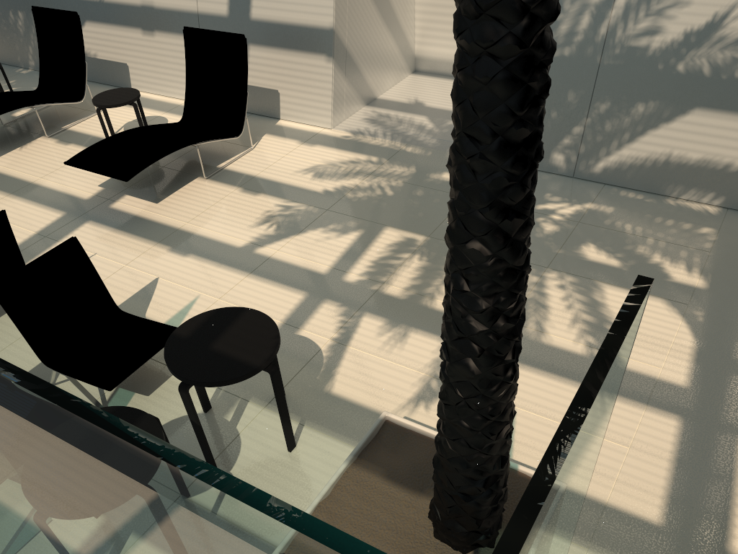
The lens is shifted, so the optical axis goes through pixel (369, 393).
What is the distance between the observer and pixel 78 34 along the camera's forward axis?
7.91 m

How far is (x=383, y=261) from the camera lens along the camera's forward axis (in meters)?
5.56

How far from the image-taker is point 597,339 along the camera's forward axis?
4666mm

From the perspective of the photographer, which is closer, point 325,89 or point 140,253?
point 140,253

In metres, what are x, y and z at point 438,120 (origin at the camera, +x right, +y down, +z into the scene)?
(0.84, -3.32, 7.62)

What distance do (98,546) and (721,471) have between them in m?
3.74

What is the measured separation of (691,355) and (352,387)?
2432 millimetres

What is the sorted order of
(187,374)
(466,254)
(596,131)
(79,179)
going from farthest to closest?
(79,179) > (596,131) > (187,374) > (466,254)

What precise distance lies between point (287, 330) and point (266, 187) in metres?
2.45

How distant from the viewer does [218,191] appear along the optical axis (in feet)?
21.9

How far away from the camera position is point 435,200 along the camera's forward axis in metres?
6.26

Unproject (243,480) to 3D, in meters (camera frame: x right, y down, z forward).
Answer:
(-0.79, 0.54, 3.95)

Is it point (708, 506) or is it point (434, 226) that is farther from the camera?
point (434, 226)

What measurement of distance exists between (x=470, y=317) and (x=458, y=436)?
550mm

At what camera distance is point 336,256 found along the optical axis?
5656 millimetres

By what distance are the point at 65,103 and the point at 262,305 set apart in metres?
5.04

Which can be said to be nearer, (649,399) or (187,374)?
(187,374)

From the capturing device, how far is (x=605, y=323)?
4788 millimetres

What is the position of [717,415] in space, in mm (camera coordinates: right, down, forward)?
(2265, 137, 4084)

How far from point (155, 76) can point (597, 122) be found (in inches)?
237

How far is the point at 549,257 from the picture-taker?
17.8ft

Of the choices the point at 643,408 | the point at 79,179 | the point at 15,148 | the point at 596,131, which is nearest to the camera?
the point at 643,408

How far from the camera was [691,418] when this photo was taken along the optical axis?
4.08 m
